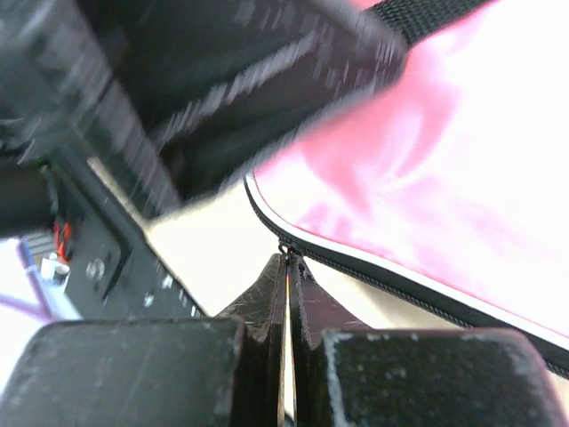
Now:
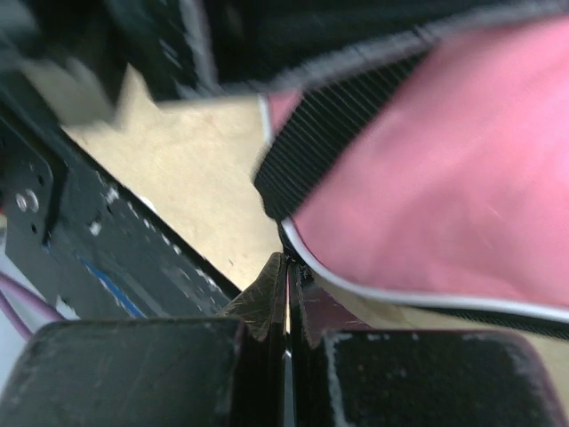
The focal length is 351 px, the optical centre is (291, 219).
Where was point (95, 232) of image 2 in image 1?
[148, 303]
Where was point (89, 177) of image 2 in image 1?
[149, 262]
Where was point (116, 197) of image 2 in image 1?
[169, 284]
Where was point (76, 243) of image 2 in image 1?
[129, 305]
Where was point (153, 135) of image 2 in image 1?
[207, 251]
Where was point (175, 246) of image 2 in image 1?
hidden
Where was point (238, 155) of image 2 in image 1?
hidden
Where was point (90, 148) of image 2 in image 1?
[153, 241]
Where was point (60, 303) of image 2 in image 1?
hidden
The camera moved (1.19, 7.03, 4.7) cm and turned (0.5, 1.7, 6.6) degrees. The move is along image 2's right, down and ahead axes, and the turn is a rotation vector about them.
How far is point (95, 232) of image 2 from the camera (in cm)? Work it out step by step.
In image 1: (148, 303)
Lens distortion: small
Corrected for the turn = (148, 303) rotated by (-0.5, -1.7, -6.6) degrees = (146, 324)
Disparity in y = 324 - 232 = 92 px
Pixels from centre = 324 - 219 = 105 px
Depth = (focal length * move down - pixels from centre * move ahead) / disparity = (351 * 7.03 - 105 * 4.7) / 92 = (2467.53 - 493.5) / 92 = 1974.03 / 92 = 21.5 cm
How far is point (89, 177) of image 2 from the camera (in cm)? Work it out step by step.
In image 1: (149, 262)
Lens distortion: small
Corrected for the turn = (149, 262) rotated by (-0.5, -1.7, -6.6) degrees = (143, 283)
Disparity in y = 283 - 177 = 106 px
Pixels from centre = 283 - 219 = 64 px
Depth = (focal length * move down - pixels from centre * move ahead) / disparity = (351 * 7.03 - 64 * 4.7) / 106 = (2467.53 - 300.8) / 106 = 2166.73 / 106 = 20.4 cm
